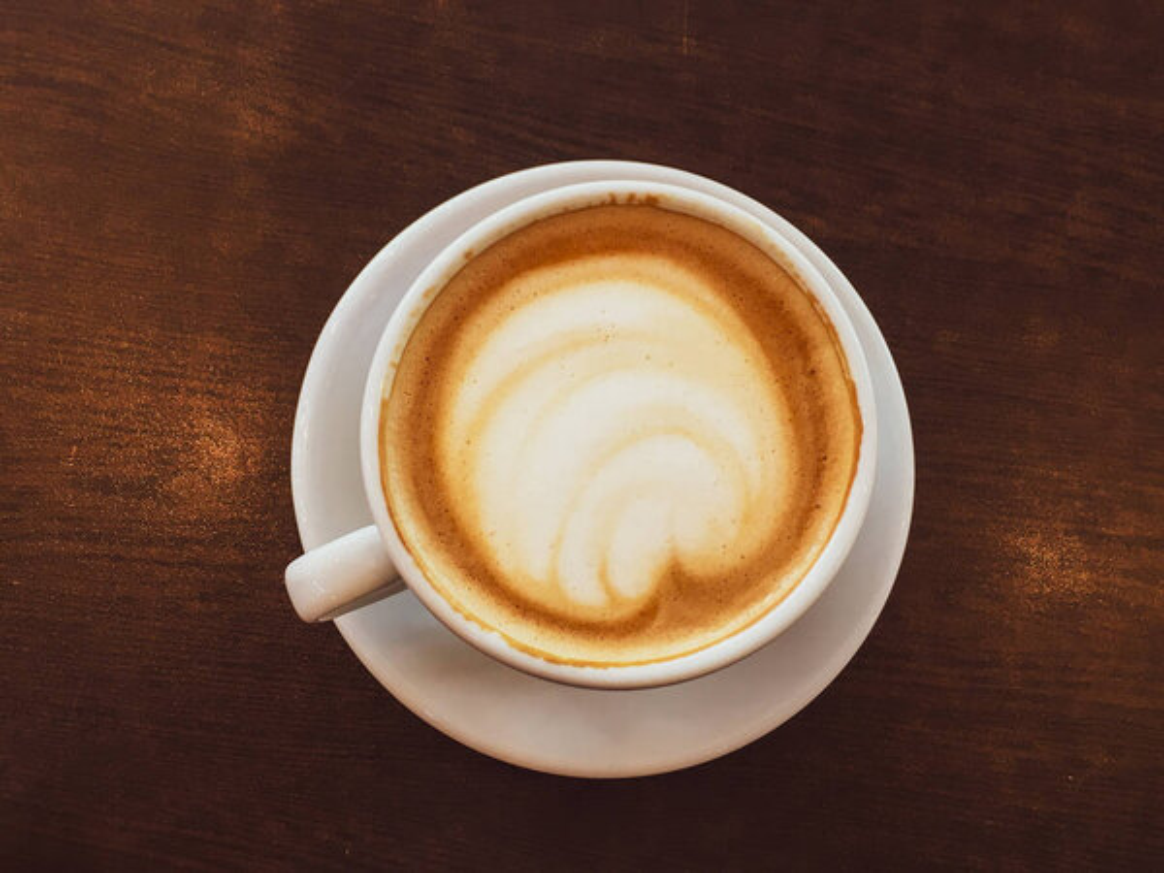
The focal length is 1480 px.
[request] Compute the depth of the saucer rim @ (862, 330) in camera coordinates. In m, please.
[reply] It's about 0.334 m away.
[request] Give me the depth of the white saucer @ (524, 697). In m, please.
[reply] It's about 0.335 m away.
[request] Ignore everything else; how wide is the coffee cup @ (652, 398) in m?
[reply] Maybe 0.107 m.
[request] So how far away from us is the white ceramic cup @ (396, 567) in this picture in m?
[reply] The depth is 0.309 m.
